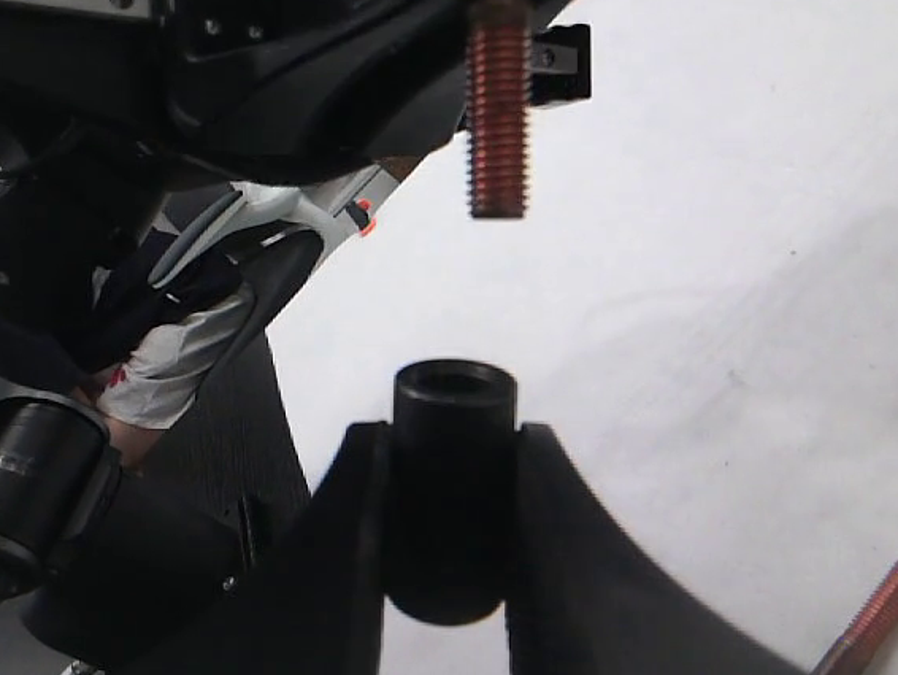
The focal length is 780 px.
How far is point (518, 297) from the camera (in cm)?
45.1
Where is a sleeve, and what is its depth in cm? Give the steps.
Pixel: (454, 482)
Endpoints: (446, 625), (453, 360)
Span in the image = √((453 − 446)² + (625 − 360)²) = 265 px
True span ≈ 3.9 cm
Distance from the camera = focal length × true span ÷ span in the image = 780 × 3.9 ÷ 265 = 11.5 cm
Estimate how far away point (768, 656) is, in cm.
6.8
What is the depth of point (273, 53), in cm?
12.5
